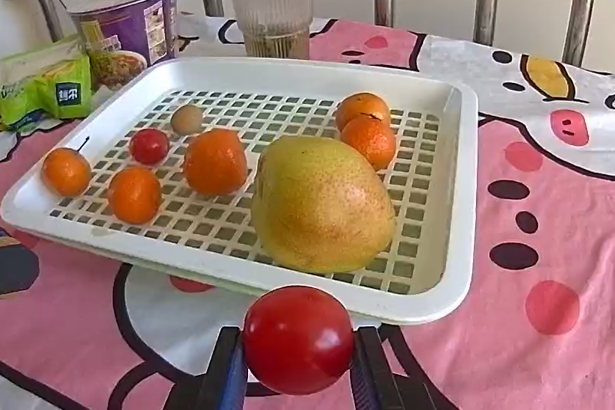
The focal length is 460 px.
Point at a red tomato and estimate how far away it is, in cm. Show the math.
Position in the image: (298, 338)
Edges: (244, 345), (352, 334)
Size in pixels = √((352 - 244)² + (345 - 334)²) = 109 px
Actual size ≈ 2.7 cm
Distance = focal length · actual size / size in pixels = 460 · 2.7 / 109 = 11.4 cm
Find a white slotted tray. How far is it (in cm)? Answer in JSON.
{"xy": [240, 102], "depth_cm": 41.1}
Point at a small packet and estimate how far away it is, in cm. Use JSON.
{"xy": [45, 81], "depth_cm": 41.2}
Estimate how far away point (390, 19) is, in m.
0.600
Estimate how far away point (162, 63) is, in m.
0.443
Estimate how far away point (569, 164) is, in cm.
33.0
